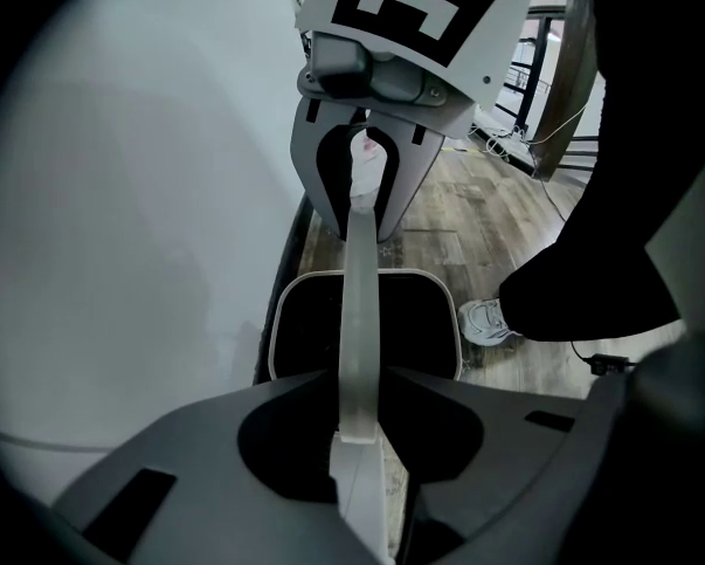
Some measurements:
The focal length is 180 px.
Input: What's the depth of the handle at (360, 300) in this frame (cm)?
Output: 11.0 cm
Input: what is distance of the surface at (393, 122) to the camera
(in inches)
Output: 3.4 in
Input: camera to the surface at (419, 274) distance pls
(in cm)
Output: 25.0 cm
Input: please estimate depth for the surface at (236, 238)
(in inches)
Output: 11.9 in
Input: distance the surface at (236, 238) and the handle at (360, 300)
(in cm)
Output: 31.6 cm
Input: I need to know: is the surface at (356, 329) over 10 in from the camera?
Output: No
